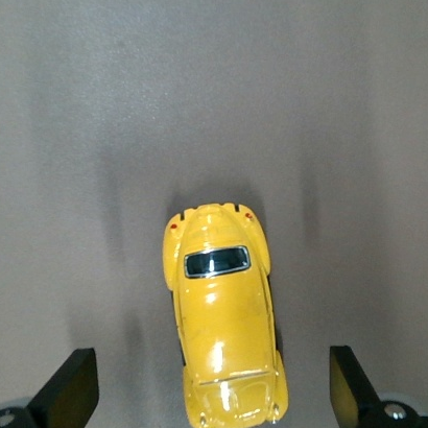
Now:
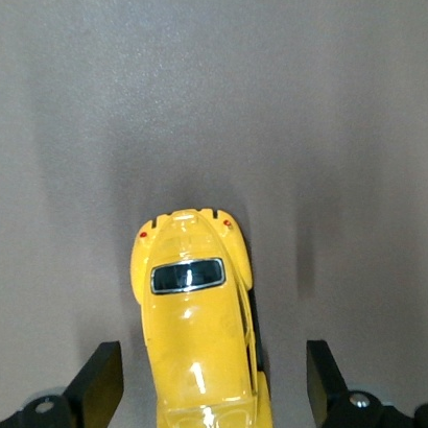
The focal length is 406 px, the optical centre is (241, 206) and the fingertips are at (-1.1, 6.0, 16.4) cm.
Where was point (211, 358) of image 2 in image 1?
[239, 334]
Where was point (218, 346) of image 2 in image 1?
[245, 323]
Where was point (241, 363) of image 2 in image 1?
[265, 339]
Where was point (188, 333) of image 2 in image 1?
[219, 312]
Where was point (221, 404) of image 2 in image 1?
[245, 376]
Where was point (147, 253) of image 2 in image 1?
[178, 242]
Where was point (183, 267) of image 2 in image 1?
[211, 254]
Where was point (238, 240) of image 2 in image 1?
[258, 230]
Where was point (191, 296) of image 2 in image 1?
[220, 280]
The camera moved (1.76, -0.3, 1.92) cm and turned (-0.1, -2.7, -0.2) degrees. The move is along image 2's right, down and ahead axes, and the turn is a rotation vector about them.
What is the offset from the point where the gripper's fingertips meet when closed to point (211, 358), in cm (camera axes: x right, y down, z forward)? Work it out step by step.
Match in image 1: (239, 334)
Lens distortion: small
Corrected for the turn = (239, 334) rotated by (0.1, 2.7, 0.2) degrees = (258, 333)
Disparity in x = 258 - 211 = 47 px
Pixels from centre = 258 - 241 = 17 px
Depth = (focal length * move right - pixels from centre * move ahead) / disparity = (406 * 1.76 - 17 * 1.92) / 47 = (714.56 - 32.64) / 47 = 681.92 / 47 = 14.5 cm
Right of the camera = (x - centre x) * depth / focal length = (211 - 241) * 14.5 / 406 = -1.1 cm
Down from the camera = (y - centre y) * depth / focal length = (358 - 206) * 14.5 / 406 = 5.4 cm
Offset = (right, down, depth) - fingertips = (-1.1, 5.4, 14.5) - (-1.1, 6.0, 16.4) = (0.0, -0.6, -1.9) cm
Between the fingers? yes
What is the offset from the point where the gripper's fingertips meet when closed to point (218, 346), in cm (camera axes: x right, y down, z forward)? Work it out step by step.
Match in image 1: (245, 323)
Lens distortion: small
Corrected for the turn = (245, 323) rotated by (0.1, 2.7, 0.2) degrees = (264, 322)
Disparity in x = 264 - 218 = 46 px
Pixels from centre = 264 - 241 = 23 px
Depth = (focal length * move right - pixels from centre * move ahead) / disparity = (406 * 1.76 - 23 * 1.92) / 46 = (714.56 - 44.16) / 46 = 670.4 / 46 = 14.6 cm
Right of the camera = (x - centre x) * depth / focal length = (218 - 241) * 14.6 / 406 = -0.8 cm
Down from the camera = (y - centre y) * depth / focal length = (346 - 206) * 14.6 / 406 = 5.0 cm
Offset = (right, down, depth) - fingertips = (-0.8, 5.0, 14.6) - (-1.1, 6.0, 16.4) = (0.3, -1.0, -1.8) cm
Between the fingers? maybe
